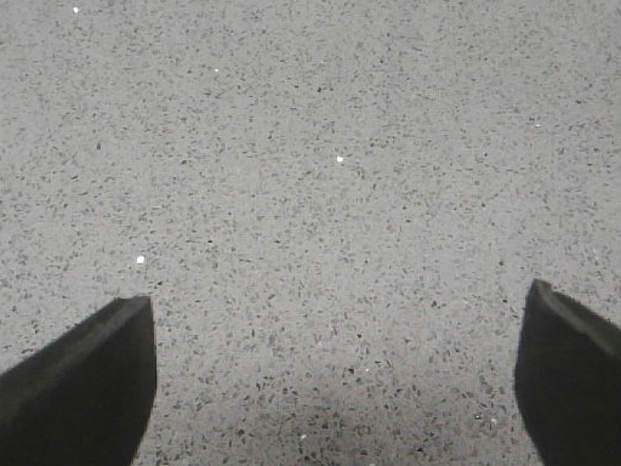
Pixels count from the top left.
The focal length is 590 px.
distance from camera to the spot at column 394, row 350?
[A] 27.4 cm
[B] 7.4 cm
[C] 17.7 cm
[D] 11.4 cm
[A]
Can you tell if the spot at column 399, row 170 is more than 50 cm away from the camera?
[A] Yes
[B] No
[B]
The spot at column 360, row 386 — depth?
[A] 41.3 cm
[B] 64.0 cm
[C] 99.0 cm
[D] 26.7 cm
[D]
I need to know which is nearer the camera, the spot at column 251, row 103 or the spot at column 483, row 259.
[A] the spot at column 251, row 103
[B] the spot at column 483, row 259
[B]
